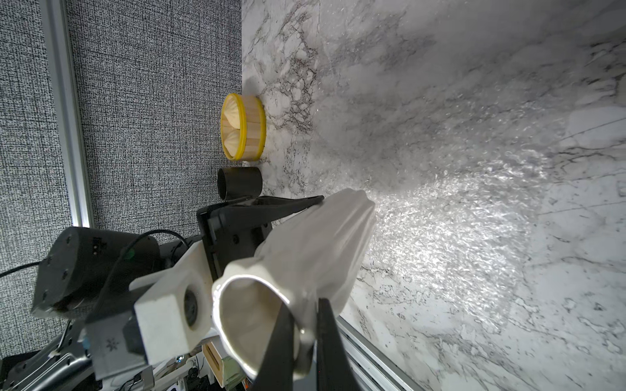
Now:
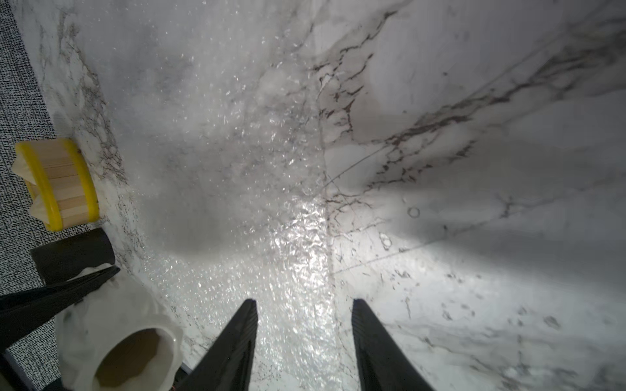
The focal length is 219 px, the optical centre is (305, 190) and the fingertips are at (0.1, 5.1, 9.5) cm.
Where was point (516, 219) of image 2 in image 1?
out of view
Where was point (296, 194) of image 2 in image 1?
[519, 145]
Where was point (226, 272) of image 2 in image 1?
[400, 207]
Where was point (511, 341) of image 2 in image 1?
out of view
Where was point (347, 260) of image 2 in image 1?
[563, 203]
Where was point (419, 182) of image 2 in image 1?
out of view
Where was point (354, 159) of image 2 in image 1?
[609, 119]
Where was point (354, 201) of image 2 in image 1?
[594, 154]
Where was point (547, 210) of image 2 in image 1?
out of view
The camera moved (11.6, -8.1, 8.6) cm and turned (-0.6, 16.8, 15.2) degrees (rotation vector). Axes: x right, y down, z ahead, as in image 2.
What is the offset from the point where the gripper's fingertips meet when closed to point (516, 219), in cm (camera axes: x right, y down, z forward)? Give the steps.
Match in image 1: out of view, so can't triangulate
Depth by eye ≈ 9.0 cm
Right of the camera = (x - centre x) × depth / focal length = (516 - 305) × 9.0 / 219 = 8.7 cm
Down from the camera = (y - centre y) × depth / focal length = (219 - 190) × 9.0 / 219 = 1.2 cm
From the fingertips = (right, down, depth) - fingertips = (8.7, 1.2, 9.0) - (0.1, 5.1, 9.5) = (8.6, -3.9, -0.5) cm
Between the fingers? no
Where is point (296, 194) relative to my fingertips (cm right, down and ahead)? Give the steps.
Match in image 1: (519, 145)
Lens distortion: small
Without the rotation = (519, 145) rotated by (0.6, -16.8, -15.2) degrees = (405, 114)
Parallax in x = 405 - 296 = 109 px
Pixels from centre = 405 - 305 = 100 px
Depth = (focal length × move right - pixels from centre × move ahead) / parallax = (219 × 11.6 - 100 × 8.6) / 109 = (2540.4 - 860) / 109 = 1680.4 / 109 = 15.4 cm
Right of the camera = (x - centre x) × depth / focal length = (296 - 305) × 15.4 / 219 = -0.6 cm
Down from the camera = (y - centre y) × depth / focal length = (194 - 190) × 15.4 / 219 = 0.3 cm
From the fingertips = (right, down, depth) - fingertips = (-0.6, 0.3, 15.4) - (0.1, 5.1, 9.5) = (-0.7, -4.8, 5.9) cm
Between the fingers? no
